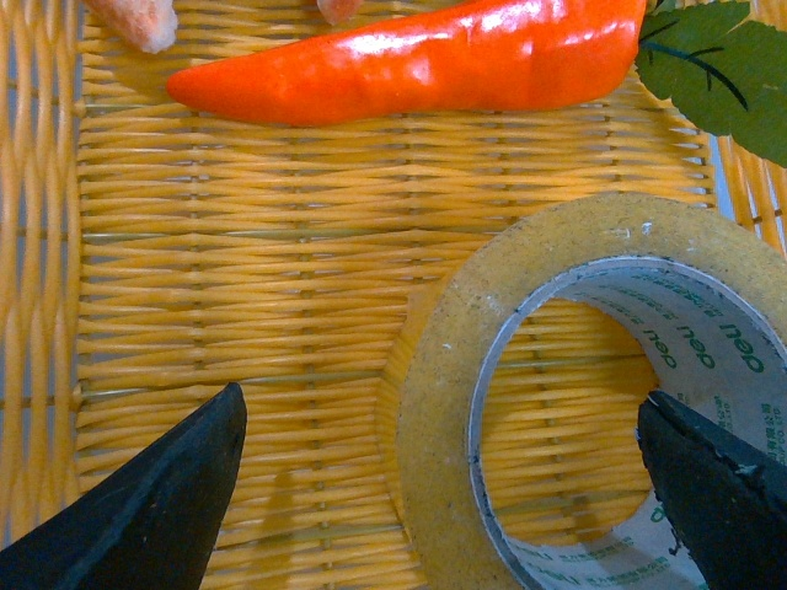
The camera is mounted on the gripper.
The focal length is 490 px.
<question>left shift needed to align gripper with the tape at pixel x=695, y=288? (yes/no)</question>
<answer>No.</answer>
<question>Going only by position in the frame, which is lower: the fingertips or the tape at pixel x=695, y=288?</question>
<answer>The fingertips.</answer>
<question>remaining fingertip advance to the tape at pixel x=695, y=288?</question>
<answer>2.2 centimeters.</answer>
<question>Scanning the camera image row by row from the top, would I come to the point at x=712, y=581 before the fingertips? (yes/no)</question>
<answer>No.</answer>
